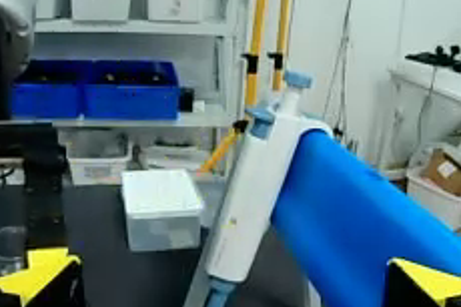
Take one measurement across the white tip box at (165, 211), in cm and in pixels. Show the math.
Real span ≈ 10.2 cm
Opposite edges: (125, 211), (201, 211)
Span in pixels = 201 - 125 = 76 px
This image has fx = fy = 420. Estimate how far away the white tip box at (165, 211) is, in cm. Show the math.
Distance from the camera = focal length × real span / span in pixels = 420 × 10.2 / 76 = 56.4 cm
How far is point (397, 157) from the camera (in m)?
2.883
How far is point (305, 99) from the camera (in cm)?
262.7
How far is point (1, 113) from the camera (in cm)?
21.1
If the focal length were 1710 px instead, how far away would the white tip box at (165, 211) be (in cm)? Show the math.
Distance from the camera = focal length × real span / span in pixels = 1710 × 10.2 / 76 = 229.5 cm
